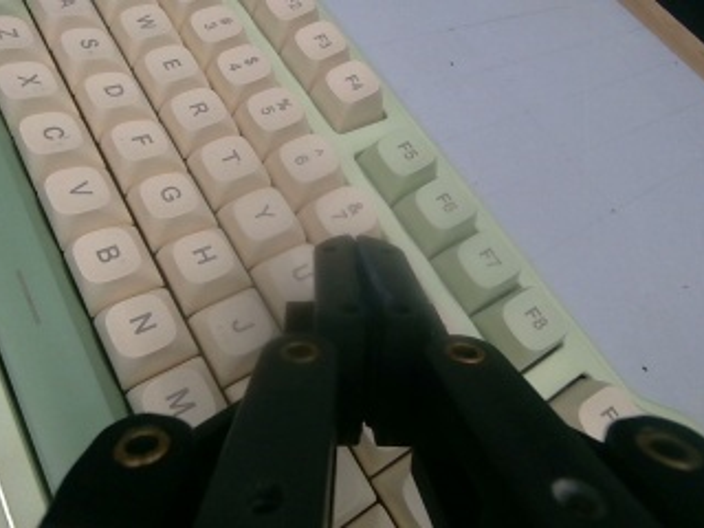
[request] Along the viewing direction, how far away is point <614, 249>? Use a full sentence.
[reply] The camera sees point <614, 249> at a depth of 20.5 cm.
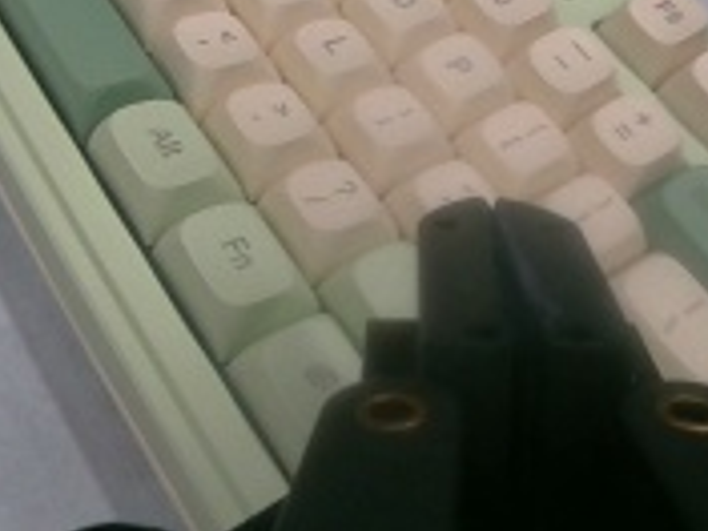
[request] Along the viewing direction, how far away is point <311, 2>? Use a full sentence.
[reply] The camera sees point <311, 2> at a depth of 16.5 cm.
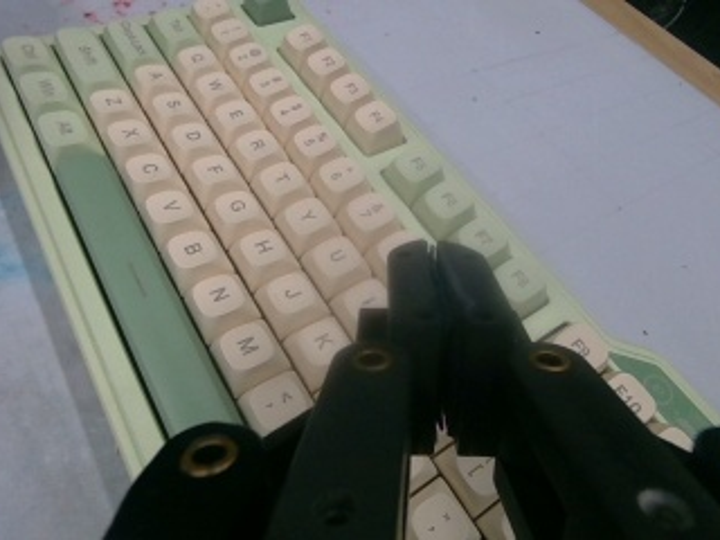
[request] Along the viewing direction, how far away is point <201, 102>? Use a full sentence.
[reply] The camera sees point <201, 102> at a depth of 19.6 cm.
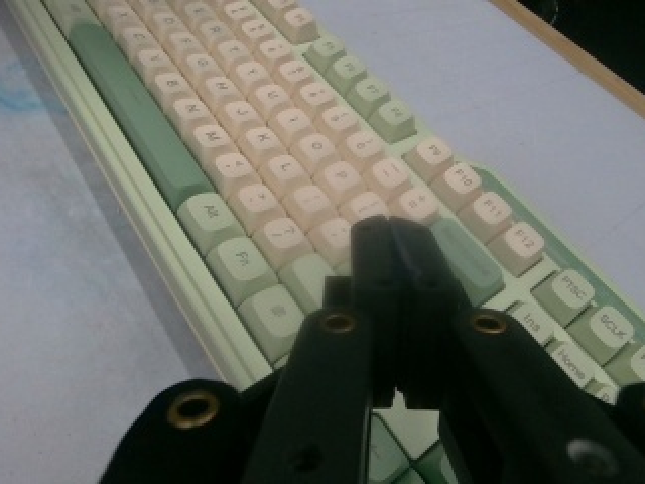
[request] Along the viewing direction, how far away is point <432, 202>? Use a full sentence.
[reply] The camera sees point <432, 202> at a depth of 18.2 cm.
